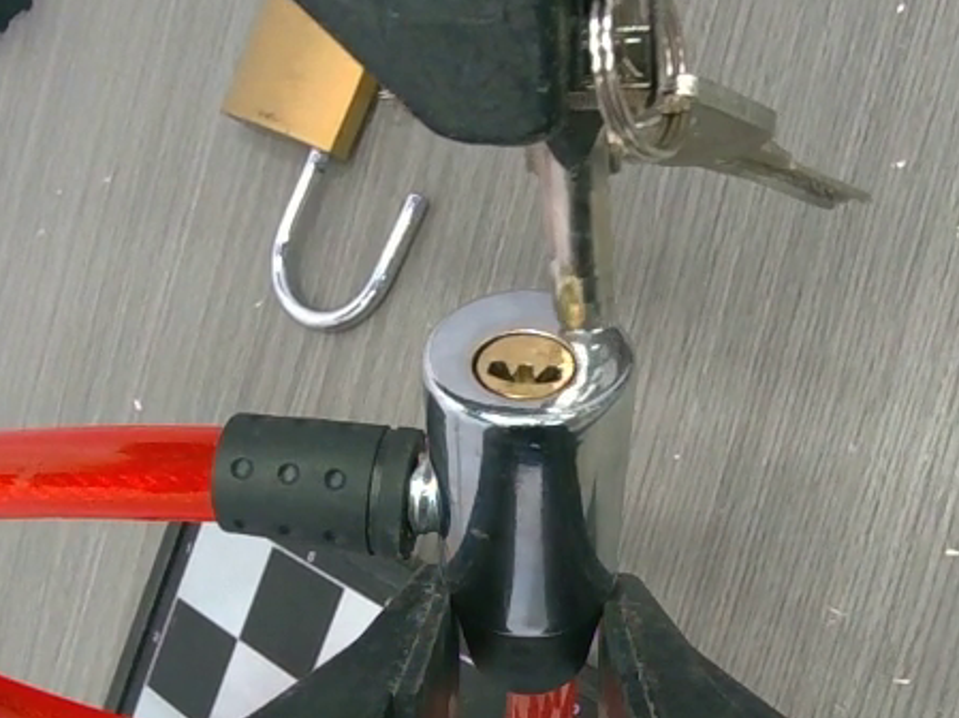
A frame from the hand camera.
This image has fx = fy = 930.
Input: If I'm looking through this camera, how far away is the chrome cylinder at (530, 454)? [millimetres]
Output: 100 mm or so.
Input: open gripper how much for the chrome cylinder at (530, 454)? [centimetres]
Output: Somewhere near 2.2 cm.
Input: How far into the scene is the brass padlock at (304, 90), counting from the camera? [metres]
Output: The depth is 0.340 m.
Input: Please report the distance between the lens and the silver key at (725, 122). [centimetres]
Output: The silver key at (725, 122) sits about 9.5 cm away.
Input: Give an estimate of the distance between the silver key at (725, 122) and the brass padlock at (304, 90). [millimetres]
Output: Just about 288 mm.
